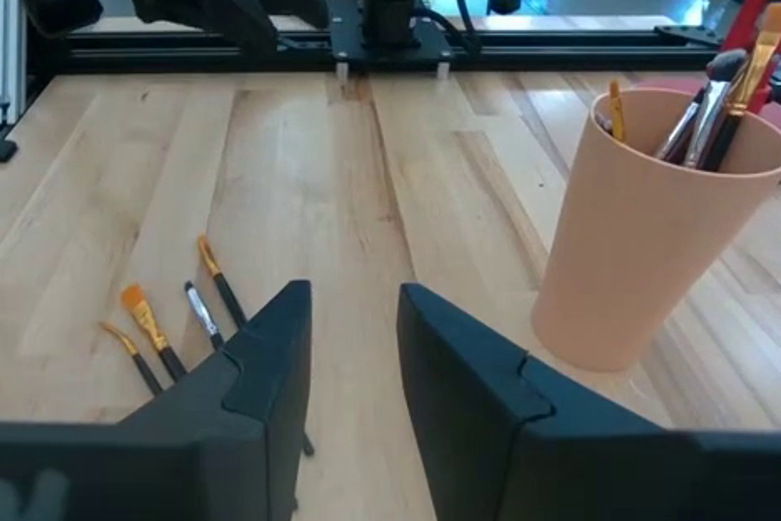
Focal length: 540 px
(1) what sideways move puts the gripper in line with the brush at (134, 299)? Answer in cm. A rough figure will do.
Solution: Left by 12 centimeters.
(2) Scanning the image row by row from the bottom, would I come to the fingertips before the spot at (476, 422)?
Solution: No.
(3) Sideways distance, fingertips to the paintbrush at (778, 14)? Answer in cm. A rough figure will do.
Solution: Right by 19 centimeters.
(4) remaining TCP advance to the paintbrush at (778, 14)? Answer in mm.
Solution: 155 millimeters.
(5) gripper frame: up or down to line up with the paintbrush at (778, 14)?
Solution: Up.
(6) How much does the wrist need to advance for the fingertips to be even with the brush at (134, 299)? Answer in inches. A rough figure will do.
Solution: 8 inches.
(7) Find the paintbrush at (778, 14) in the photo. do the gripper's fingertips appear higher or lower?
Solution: Lower.
